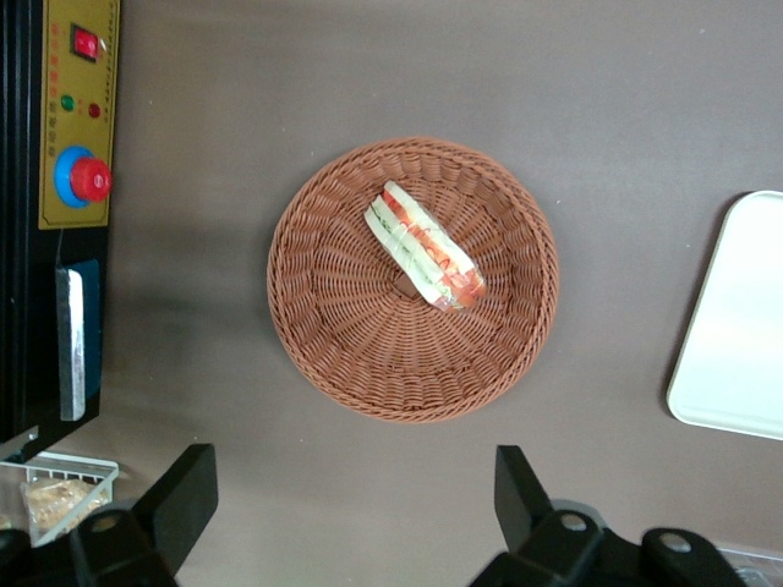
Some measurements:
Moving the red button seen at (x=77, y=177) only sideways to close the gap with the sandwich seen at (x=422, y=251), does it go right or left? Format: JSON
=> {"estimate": "right"}
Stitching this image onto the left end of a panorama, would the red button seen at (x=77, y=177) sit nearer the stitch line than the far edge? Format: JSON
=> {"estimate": "no"}
